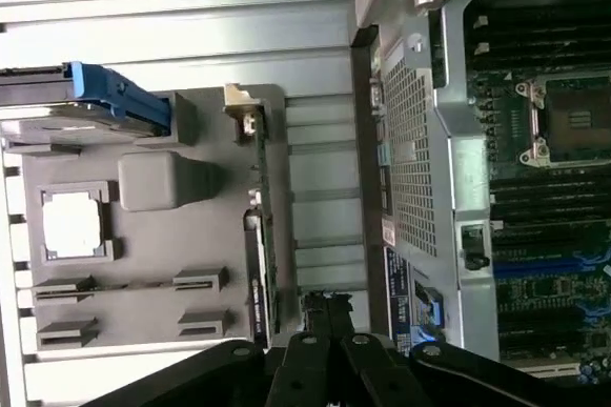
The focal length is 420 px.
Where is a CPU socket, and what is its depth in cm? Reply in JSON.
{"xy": [582, 110], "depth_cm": 32.9}
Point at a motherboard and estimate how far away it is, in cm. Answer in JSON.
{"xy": [553, 72], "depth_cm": 32.8}
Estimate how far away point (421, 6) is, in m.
0.193
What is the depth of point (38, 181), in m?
0.338
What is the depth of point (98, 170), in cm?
33.8
